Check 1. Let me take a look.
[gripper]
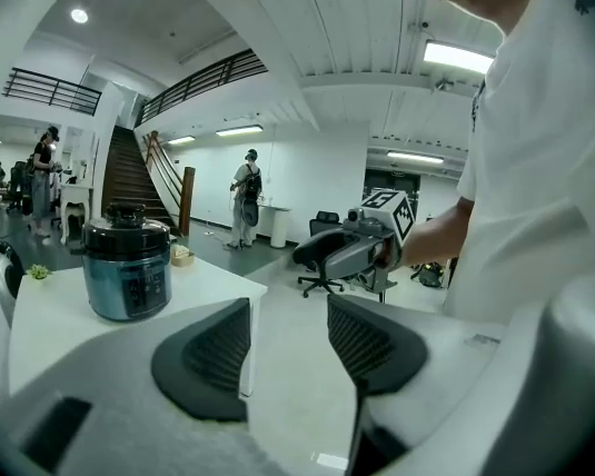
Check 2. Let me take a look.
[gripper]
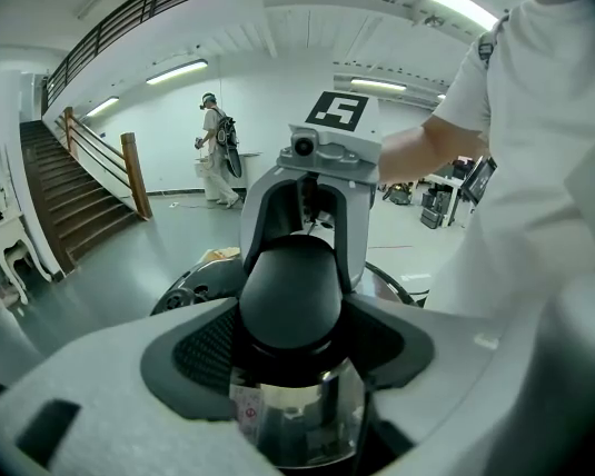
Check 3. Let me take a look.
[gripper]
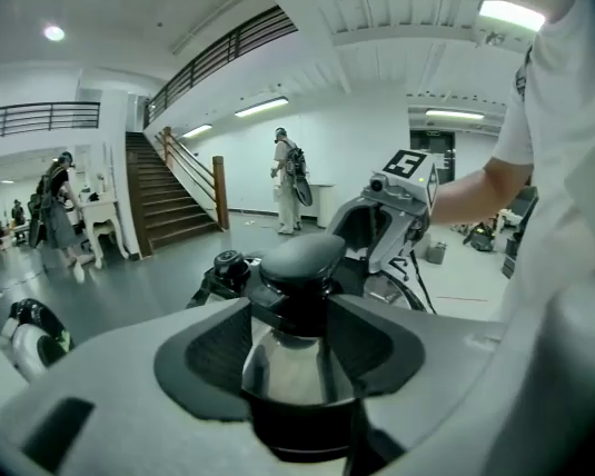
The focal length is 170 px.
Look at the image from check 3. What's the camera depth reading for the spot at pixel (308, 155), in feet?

9.8

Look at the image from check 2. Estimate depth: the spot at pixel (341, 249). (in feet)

0.4

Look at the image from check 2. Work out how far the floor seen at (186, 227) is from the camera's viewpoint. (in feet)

6.2

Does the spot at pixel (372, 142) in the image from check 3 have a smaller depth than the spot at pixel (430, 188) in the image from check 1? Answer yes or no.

yes

